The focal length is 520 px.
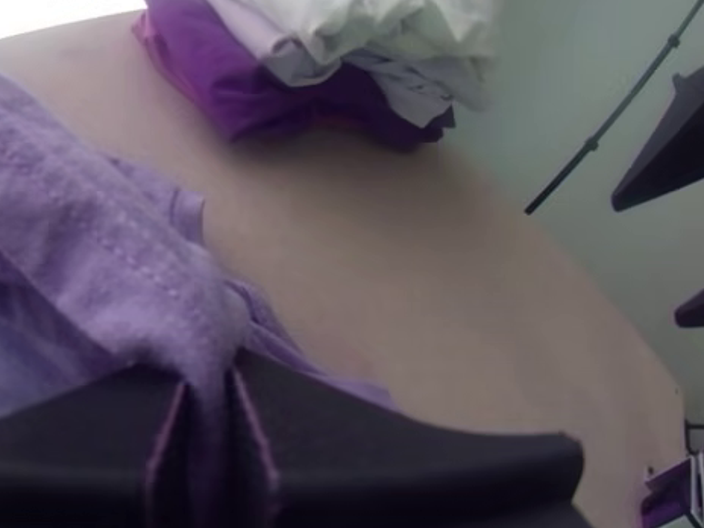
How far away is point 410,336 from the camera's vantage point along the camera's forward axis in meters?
0.338

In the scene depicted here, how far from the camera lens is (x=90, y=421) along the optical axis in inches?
2.24

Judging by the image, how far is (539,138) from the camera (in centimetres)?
156.7

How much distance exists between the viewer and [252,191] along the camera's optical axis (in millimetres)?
335

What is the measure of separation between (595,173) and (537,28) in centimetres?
46.3

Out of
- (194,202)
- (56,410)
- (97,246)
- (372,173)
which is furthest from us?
(372,173)

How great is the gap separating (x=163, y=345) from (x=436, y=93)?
0.398m

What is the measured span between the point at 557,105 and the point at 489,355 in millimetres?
1356

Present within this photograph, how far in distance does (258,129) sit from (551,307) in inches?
12.66

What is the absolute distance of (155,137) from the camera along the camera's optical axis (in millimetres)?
315

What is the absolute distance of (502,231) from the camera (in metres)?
0.515

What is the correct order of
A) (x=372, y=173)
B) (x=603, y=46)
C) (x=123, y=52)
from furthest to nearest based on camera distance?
(x=603, y=46) → (x=372, y=173) → (x=123, y=52)

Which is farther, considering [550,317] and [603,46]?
[603,46]

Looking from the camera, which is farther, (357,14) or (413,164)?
(413,164)

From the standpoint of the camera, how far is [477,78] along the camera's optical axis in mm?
445

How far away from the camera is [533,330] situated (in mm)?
437

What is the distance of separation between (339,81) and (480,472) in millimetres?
387

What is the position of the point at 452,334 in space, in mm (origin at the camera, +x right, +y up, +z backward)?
(73, -50, -365)

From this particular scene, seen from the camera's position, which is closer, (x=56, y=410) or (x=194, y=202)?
(x=56, y=410)

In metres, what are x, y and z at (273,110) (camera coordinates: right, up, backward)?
(-0.051, 0.105, -0.345)

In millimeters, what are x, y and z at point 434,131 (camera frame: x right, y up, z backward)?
(84, 126, -497)

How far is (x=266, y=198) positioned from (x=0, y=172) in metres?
0.253

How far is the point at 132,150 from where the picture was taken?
296 millimetres
